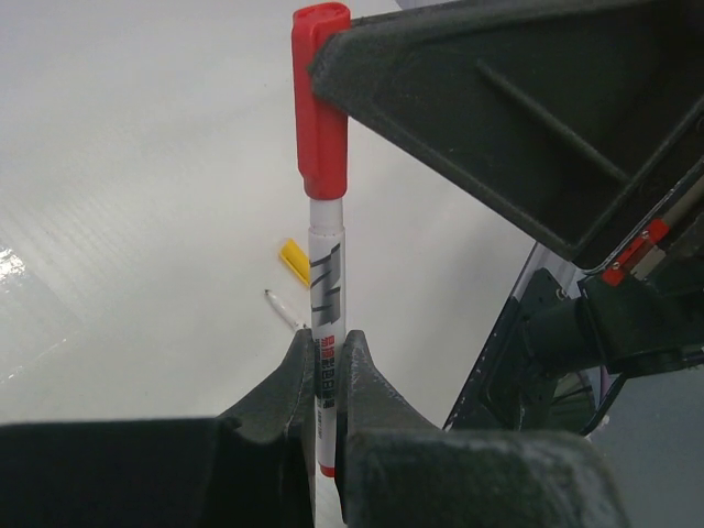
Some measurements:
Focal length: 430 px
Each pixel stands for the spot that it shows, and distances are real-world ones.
Q: Give an estimate of the distance between point (611,212) and point (283,174).
A: 26.3 centimetres.
Q: From point (593,32), how far is point (333,161)?
A: 6.3 centimetres.
Q: Along the viewing direction, how far away is point (611,212)?
A: 10.6 centimetres.
Q: Depth to point (685,28), please.
A: 9.4 centimetres.
Q: 20 centimetres: is point (593,32) farther than that from the camera? (Y/N)
A: N.
Q: Distance between point (388,152) and point (87,415) please
A: 32.4 centimetres.
Q: Does the camera see point (283,174) from a shorter distance than point (388,152)? (Y/N)
A: Y.
Q: depth check: point (333,161) beyond point (87,415)? (Y/N)
A: N.
